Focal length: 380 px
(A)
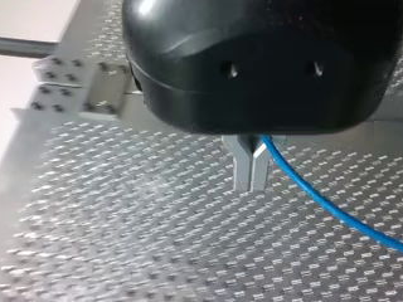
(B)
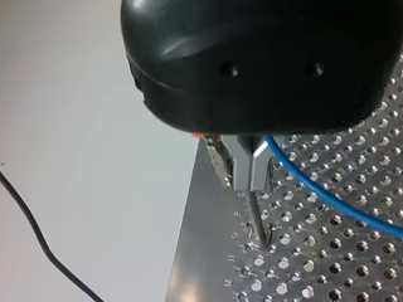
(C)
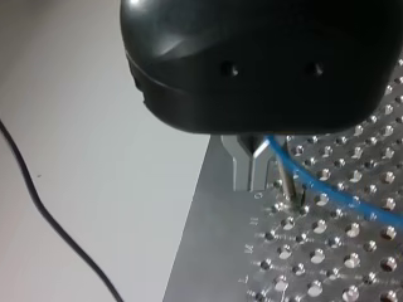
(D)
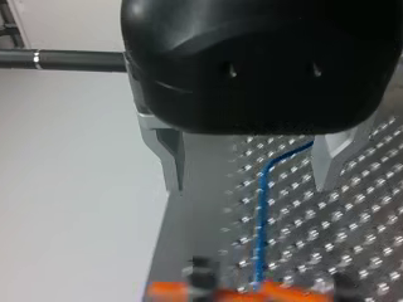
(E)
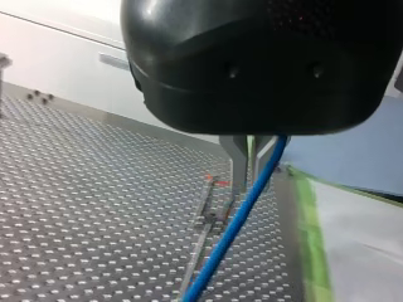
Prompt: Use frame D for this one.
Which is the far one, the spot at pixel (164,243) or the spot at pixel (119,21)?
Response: the spot at pixel (119,21)

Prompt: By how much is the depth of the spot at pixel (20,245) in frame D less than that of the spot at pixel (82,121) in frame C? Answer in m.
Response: 0.064 m

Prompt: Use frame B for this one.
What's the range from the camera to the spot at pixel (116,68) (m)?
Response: 0.466 m

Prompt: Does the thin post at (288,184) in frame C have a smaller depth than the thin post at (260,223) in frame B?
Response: yes

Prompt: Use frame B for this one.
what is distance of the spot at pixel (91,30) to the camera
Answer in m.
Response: 0.512 m

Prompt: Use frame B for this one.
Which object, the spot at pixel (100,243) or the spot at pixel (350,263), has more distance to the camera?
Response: the spot at pixel (100,243)

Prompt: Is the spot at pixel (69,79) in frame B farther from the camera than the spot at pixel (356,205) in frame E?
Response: no

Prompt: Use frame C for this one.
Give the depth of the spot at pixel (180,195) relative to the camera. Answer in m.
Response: 0.289 m

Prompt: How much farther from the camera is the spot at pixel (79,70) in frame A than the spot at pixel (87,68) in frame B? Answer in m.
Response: 0.108 m

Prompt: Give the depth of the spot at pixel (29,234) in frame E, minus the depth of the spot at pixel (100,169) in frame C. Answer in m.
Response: 0.126 m

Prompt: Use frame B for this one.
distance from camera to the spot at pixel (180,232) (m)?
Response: 0.337 m

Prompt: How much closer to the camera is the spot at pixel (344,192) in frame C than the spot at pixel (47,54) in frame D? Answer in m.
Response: 0.318 m

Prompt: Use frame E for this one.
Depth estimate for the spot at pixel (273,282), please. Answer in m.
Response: 0.491 m

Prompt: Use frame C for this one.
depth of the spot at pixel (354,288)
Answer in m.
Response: 0.213 m

